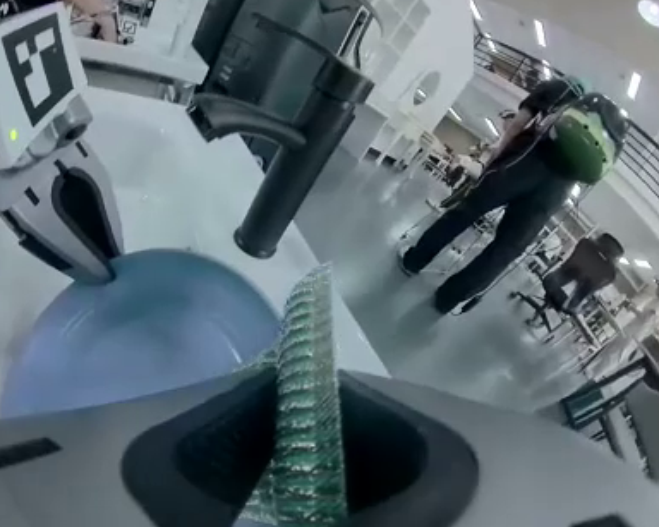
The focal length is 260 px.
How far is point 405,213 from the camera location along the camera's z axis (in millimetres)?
2436

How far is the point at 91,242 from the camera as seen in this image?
0.492 ft

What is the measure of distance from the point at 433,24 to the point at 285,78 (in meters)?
2.840

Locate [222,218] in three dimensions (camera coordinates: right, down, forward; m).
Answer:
(-0.116, -0.048, 0.263)

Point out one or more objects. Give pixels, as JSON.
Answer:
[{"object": "scrubber", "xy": [306, 375]}]

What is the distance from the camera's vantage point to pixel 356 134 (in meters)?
2.710

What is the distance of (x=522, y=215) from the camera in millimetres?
1073

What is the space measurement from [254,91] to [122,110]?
37.34 inches

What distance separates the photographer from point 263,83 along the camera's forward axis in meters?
1.014

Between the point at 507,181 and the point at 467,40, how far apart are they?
11.308ft

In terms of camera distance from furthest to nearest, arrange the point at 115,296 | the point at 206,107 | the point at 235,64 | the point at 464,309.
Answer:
the point at 464,309
the point at 235,64
the point at 115,296
the point at 206,107

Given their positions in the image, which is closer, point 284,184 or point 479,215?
point 284,184

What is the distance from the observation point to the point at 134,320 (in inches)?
6.71

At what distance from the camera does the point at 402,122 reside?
9.646ft

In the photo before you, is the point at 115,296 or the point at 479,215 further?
the point at 479,215

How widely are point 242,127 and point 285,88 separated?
3.959ft

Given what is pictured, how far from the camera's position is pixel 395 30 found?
206.6 cm

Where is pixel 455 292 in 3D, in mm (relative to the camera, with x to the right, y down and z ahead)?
(678, 162, 1341)
